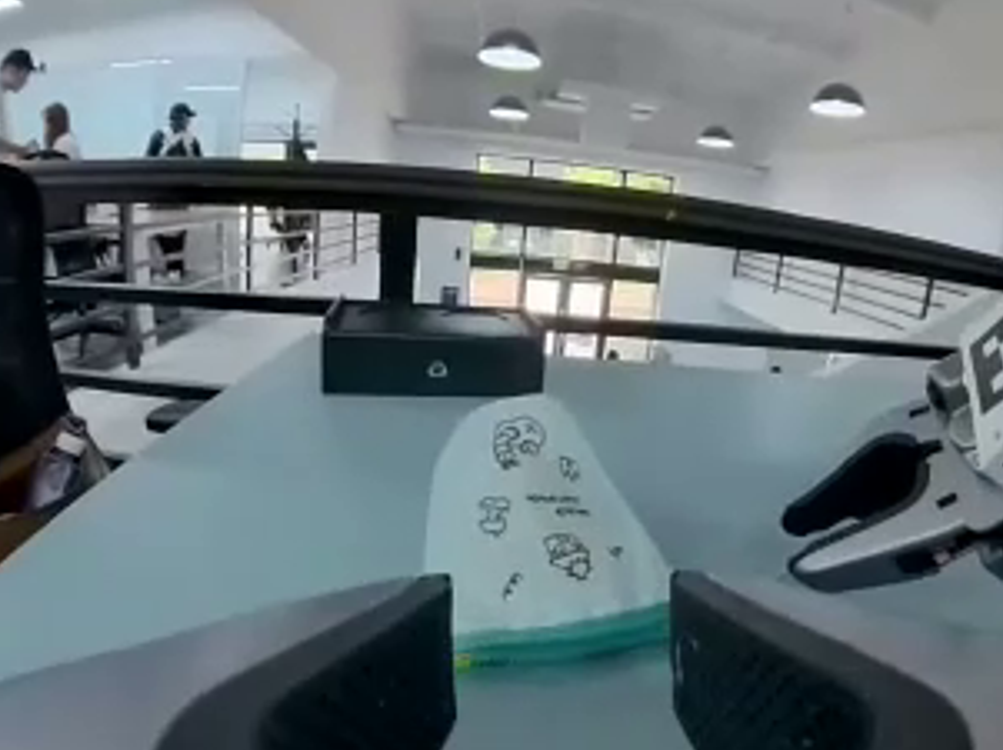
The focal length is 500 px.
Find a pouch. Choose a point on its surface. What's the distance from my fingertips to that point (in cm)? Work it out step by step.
Where the fingertips would meet: pixel (606, 562), depth ≈ 11.0 cm
Pouch: pixel (538, 525), depth ≈ 27.8 cm
Ahead = object depth - fingertip depth = 27.8 - 11.0 = 16.8 cm
Right of the fingertips ≈ -2.7 cm
Down from the fingertips ≈ 5.8 cm
Distance = √(ahead² + right² + down²) = √(16.8² + (-2.7)² + 5.8²) = 18.0 cm
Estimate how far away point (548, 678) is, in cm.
21.9
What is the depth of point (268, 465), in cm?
36.6
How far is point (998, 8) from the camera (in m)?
3.509
